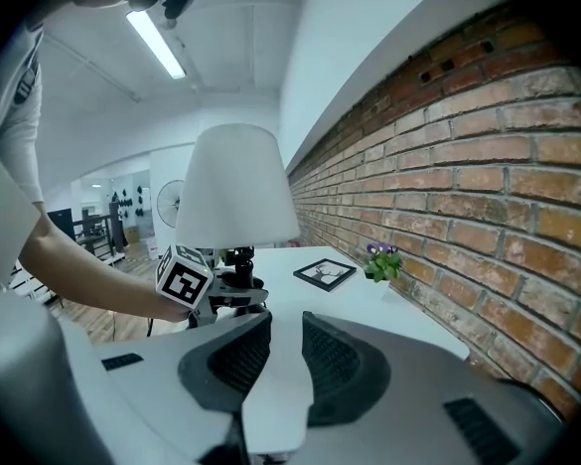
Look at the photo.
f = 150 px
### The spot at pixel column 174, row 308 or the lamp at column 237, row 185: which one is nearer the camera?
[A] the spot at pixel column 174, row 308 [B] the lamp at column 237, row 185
[B]

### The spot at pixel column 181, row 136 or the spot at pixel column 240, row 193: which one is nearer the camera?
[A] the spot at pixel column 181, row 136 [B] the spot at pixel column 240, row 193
[B]

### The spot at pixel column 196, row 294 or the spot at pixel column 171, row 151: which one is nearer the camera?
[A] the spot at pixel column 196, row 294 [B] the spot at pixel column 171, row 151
[A]

